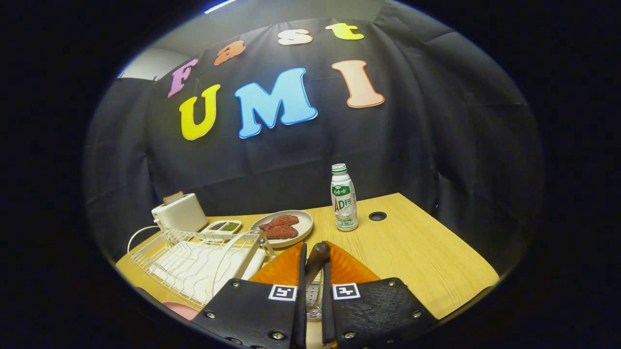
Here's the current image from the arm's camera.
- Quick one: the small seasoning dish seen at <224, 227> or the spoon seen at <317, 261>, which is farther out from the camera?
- The small seasoning dish sits farther back.
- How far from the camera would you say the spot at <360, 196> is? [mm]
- About 603 mm.
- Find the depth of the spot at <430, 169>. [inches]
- That's 22.4 in.
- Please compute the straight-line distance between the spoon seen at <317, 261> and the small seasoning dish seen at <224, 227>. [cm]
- It comes to 52.2 cm.
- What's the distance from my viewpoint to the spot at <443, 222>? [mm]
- Approximately 536 mm.
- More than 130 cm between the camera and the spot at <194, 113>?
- No
